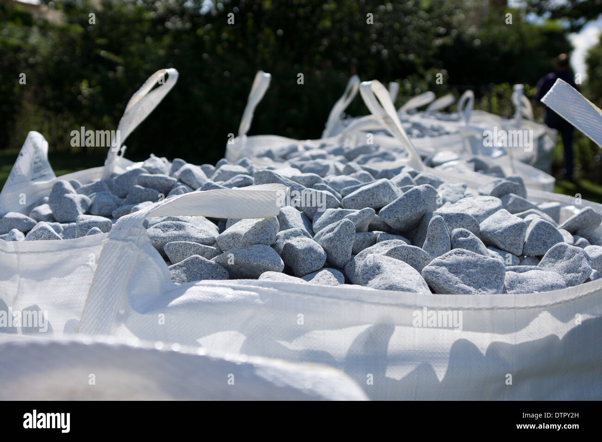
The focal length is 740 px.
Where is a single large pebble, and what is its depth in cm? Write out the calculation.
Pixel: (465, 273)
Endpoints: (422, 271), (505, 276)
Size in pixels = sqrt((505 - 422)**2 + (276 - 271)**2) = 83 px
Actual size ~ 10.4 cm
Distance = focal length * actual size / size in pixels = 740 * 10.4 / 83 = 92.7 cm
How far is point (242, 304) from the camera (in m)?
0.799
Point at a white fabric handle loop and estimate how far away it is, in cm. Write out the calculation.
Pixel: (173, 205)
Endpoints: (78, 330), (280, 184)
Size in pixels = sqrt((280 - 78)**2 + (330 - 184)**2) = 249 px
Actual size ~ 28.3 cm
Distance = focal length * actual size / size in pixels = 740 * 28.3 / 249 = 84.1 cm
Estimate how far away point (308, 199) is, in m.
1.185
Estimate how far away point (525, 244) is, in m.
1.084
